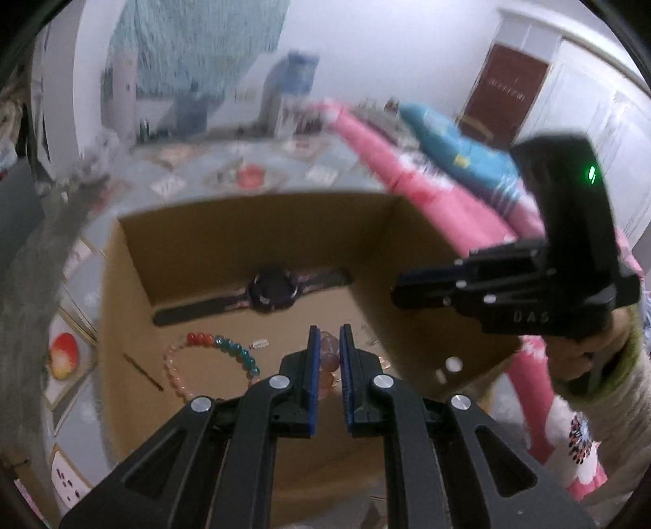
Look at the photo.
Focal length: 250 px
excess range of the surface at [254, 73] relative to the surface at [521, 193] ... 85.7 centimetres.
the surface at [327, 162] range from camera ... 50.1 centimetres.
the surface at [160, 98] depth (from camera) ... 121.1 centimetres.
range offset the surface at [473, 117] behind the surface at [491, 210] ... 145.3 centimetres.
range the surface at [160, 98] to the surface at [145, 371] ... 206.6 centimetres.
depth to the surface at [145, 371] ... 13.9 centimetres.
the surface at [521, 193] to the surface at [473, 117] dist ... 238.6 centimetres.
